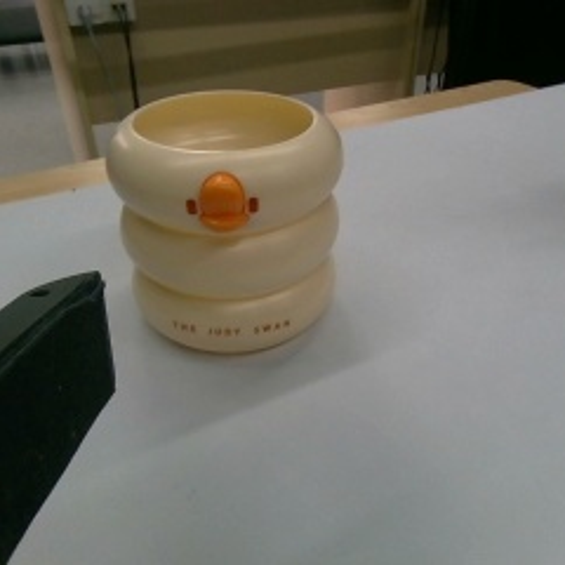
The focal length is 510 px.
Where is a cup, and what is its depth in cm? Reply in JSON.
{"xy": [222, 217], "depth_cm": 19.0}
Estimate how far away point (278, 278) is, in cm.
22.0
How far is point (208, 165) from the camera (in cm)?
18.8
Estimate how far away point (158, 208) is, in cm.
19.7
